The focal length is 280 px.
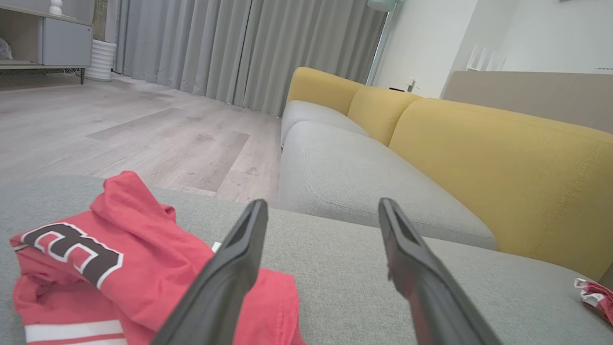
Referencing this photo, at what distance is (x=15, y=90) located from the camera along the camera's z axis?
182.3 cm

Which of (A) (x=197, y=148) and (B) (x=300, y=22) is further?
(B) (x=300, y=22)

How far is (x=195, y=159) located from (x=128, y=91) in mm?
1650

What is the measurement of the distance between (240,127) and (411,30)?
178.3cm

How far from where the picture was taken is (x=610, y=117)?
0.831m

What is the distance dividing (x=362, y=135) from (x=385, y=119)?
0.685 ft

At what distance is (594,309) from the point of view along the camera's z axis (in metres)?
0.386

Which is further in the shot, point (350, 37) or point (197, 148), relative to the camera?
point (350, 37)

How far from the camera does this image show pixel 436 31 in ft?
6.867

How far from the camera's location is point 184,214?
1.186 ft

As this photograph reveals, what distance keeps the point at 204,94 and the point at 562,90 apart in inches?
133.52

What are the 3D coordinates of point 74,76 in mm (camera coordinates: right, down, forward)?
(-2096, -871, 2622)

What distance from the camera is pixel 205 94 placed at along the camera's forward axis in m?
3.514

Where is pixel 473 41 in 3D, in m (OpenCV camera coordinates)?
(1.049, -0.827, 1.740)

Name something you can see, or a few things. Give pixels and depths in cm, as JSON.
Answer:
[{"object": "yellow backrest", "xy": [518, 160], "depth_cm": 78.6}]

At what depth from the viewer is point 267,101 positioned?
3.605m

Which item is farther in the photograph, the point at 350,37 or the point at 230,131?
the point at 350,37

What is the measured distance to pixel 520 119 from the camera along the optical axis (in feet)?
2.854
